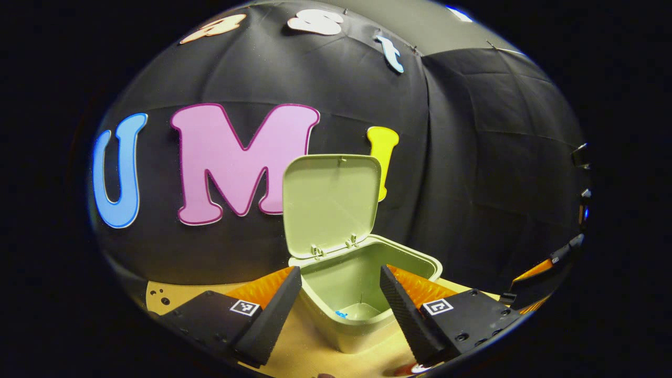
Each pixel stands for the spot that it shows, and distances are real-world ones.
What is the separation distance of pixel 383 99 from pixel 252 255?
2.246 feet

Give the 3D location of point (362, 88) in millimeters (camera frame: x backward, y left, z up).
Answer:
(-417, -80, 367)

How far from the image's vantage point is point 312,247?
0.275 meters

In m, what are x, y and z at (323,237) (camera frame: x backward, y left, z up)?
(-0.284, 0.023, -0.087)

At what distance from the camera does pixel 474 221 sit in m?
0.637

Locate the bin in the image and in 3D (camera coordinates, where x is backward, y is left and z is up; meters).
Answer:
(362,283), at (-0.368, -0.066, -0.260)

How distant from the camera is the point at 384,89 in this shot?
1.517 ft

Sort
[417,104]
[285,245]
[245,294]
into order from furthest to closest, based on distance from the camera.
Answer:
1. [417,104]
2. [285,245]
3. [245,294]

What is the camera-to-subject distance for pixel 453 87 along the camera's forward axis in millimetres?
579

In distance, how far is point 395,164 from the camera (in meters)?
0.576

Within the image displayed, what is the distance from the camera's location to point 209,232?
31.0 cm

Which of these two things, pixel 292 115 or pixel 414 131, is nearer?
pixel 292 115

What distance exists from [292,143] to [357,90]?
277 millimetres

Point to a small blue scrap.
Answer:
(342,314)

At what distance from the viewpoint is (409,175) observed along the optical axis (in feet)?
2.124

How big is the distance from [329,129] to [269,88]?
0.197 meters

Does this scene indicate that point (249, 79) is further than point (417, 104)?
No

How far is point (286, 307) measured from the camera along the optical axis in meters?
0.093

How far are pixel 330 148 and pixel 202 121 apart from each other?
0.324 metres
